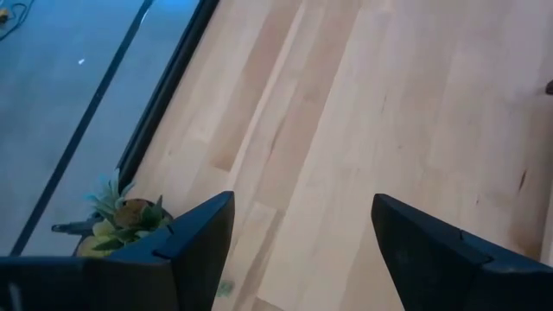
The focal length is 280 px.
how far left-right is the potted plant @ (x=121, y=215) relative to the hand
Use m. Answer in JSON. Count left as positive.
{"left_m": 0.176}
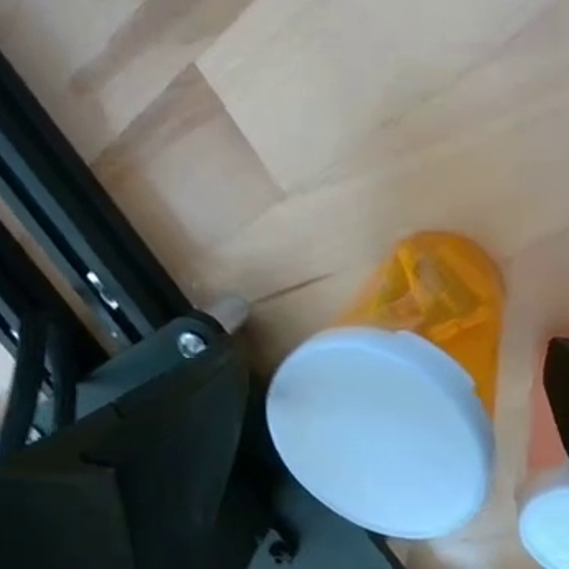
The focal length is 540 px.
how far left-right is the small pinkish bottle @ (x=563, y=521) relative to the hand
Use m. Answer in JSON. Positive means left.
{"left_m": -0.031}
